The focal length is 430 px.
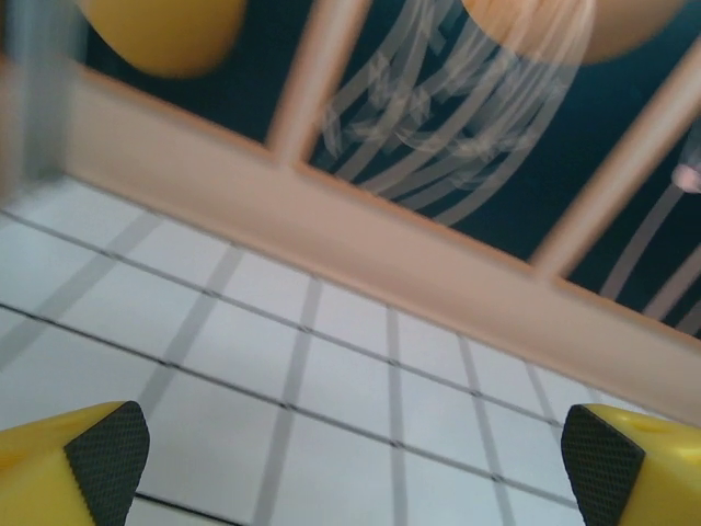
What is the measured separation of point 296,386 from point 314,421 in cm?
3.6

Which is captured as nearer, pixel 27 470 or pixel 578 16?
pixel 27 470

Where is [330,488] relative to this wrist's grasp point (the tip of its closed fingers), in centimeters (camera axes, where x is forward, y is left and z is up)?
(21.7, 1.5, -12.6)

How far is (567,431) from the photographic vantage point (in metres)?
0.091

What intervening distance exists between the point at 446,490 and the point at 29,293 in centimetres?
37.0

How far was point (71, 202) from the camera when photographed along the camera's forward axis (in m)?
0.453

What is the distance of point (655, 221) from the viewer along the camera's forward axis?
0.508 metres

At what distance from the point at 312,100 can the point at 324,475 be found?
36.3 centimetres

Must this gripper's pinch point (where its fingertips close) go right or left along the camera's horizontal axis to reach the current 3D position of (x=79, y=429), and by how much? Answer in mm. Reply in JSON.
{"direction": "left", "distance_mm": 49}

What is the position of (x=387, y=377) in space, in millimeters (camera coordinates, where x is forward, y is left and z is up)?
(433, -39, -112)

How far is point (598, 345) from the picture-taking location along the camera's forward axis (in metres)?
0.596

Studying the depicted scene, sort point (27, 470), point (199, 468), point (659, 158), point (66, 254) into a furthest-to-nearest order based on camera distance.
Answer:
1. point (659, 158)
2. point (66, 254)
3. point (199, 468)
4. point (27, 470)

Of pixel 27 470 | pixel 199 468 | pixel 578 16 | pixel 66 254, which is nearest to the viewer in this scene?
pixel 27 470

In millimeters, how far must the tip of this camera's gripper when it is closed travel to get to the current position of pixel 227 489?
232

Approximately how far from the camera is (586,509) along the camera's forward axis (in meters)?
0.085

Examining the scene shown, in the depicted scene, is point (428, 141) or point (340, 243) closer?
point (428, 141)

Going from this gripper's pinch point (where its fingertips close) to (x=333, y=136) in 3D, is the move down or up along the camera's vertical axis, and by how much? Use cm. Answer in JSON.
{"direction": "up", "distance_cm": 17.7}

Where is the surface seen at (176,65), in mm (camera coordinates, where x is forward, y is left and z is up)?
(454, 181, 211)

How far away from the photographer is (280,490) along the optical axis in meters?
0.295

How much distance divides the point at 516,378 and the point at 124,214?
0.495m

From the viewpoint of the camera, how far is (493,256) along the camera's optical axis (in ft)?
1.771

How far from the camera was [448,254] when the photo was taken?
541 millimetres

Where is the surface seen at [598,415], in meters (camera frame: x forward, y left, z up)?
(0.081, -0.047, -0.028)

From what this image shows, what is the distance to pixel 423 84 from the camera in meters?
0.451

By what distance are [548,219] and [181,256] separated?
1.377 feet

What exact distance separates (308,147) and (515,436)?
1.244ft
